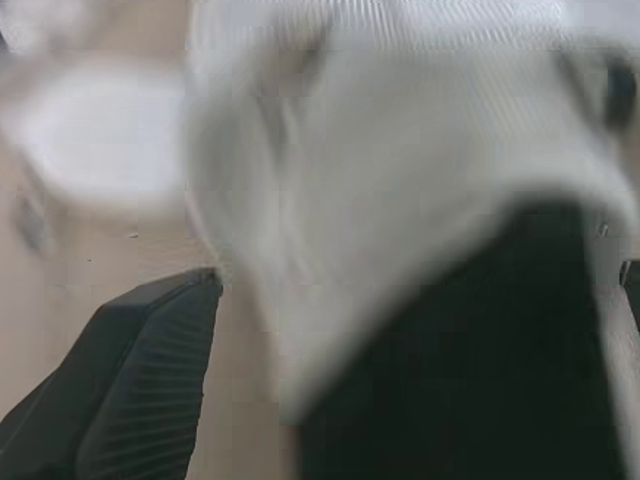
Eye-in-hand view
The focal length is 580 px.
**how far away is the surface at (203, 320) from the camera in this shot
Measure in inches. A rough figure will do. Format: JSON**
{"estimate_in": 4}

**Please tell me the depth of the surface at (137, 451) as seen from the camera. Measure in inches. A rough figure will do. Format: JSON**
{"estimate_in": 3}

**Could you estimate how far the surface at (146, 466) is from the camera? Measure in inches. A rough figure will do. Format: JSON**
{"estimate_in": 3}

